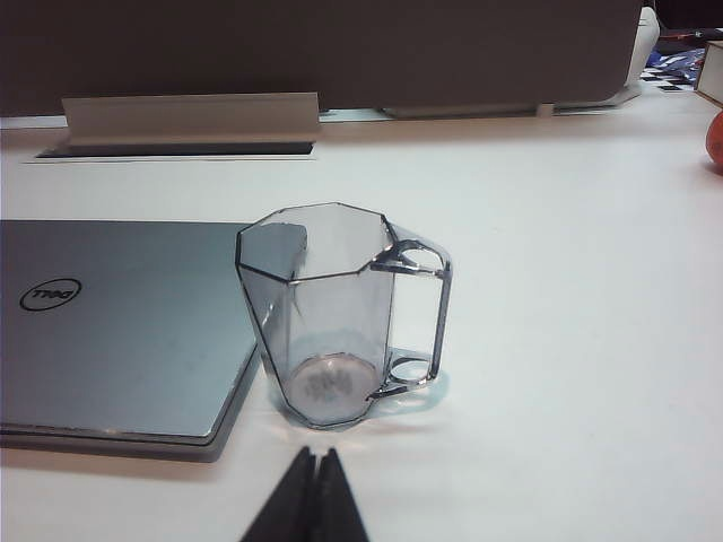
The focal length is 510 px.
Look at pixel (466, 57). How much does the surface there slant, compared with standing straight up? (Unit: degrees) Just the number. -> 7
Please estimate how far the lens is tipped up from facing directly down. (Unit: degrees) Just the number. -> 57
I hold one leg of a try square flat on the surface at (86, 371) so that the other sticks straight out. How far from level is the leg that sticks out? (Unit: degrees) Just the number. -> 89
